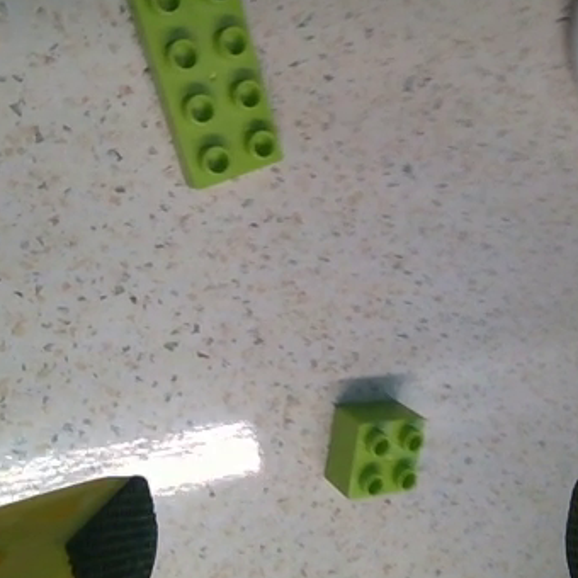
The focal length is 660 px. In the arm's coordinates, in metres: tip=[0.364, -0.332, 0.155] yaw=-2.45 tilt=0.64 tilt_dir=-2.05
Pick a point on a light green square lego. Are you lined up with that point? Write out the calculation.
Light green square lego: at (378, 449)
Spot straight below the gripper: (109, 293)
Error right in the image ~ 0.088 m
Error up in the image ~ -0.072 m
Image right, in the arm's axes = (cos(yaw), sin(yaw)) = (cos(-2.45), sin(-2.45)) = (-0.770, -0.638)
Image up, in the arm's axes = (-sin(yaw), cos(yaw)) = (0.638, -0.770)
Move = error right * image right + error up * image up = 0.088 * (-0.770, -0.638) + (-0.072) * (0.638, -0.770) = (-0.114, -0.001) m
Target = tip + move = (0.364, -0.332) + (-0.114, -0.001) = (0.250, -0.333) m
Length of the move = sqrt((-0.114)**2 + (-0.001)**2) = 0.114 m
Lined up (within 0.02 m)? 0.114 >= 0.02, so no
